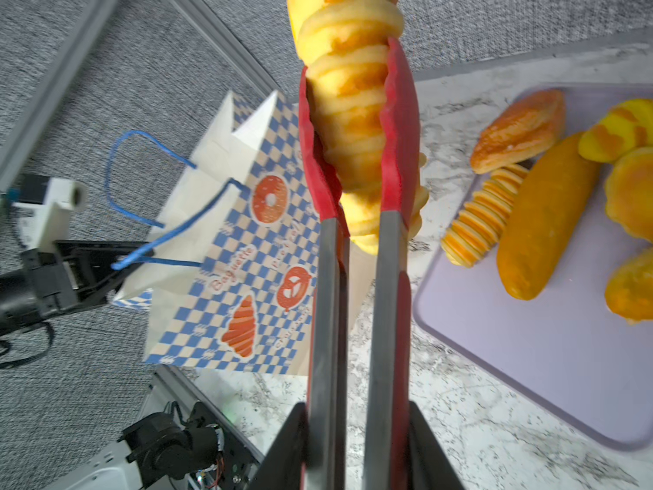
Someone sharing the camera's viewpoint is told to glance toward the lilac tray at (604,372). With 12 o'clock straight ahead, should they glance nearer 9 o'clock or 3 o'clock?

3 o'clock

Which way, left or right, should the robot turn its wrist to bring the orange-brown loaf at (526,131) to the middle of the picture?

right

